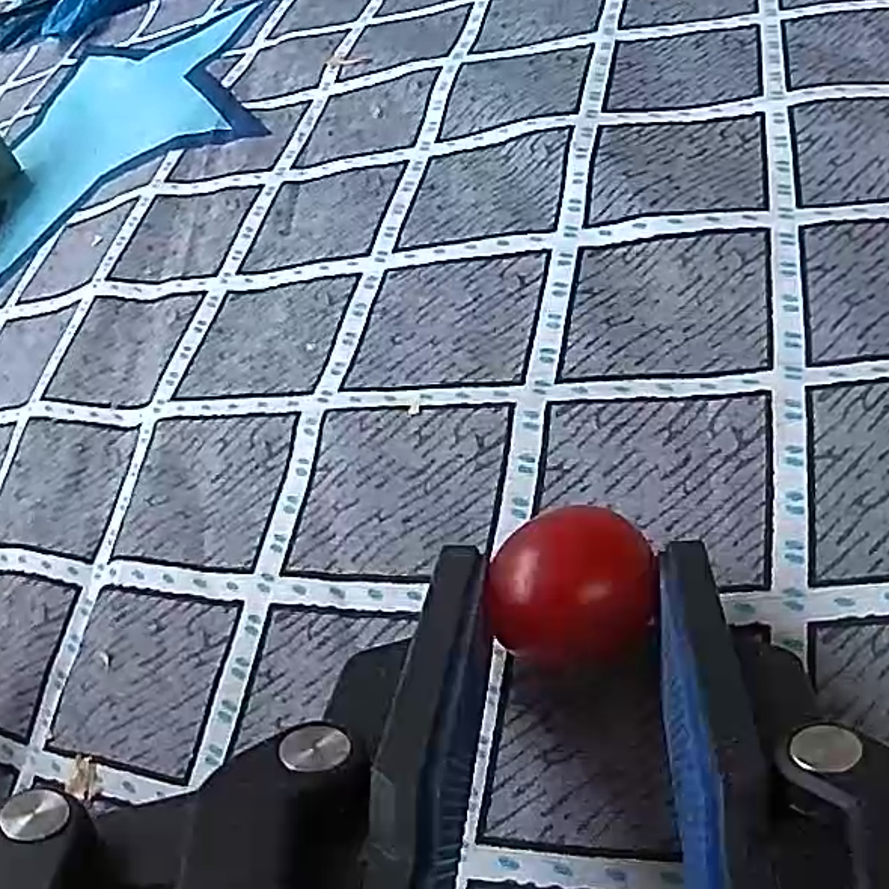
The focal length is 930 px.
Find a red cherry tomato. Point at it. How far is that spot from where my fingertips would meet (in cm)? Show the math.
Where the fingertips would meet: at (581, 588), depth ≈ 12.9 cm
Red cherry tomato: at (573, 588), depth ≈ 11.0 cm
Forward = object depth − fingertip depth = 11.0 − 12.9 = -1.9 cm
Right of the fingertips ≈ -0.1 cm
Down from the fingertips ≈ -0.5 cm
Total distance = √(forward² + right² + down²) = √((-1.9)² + (-0.1)² + (-0.5)²) = 2.0 cm
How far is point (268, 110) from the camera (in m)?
0.261
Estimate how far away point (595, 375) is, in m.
0.160
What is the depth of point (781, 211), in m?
0.175
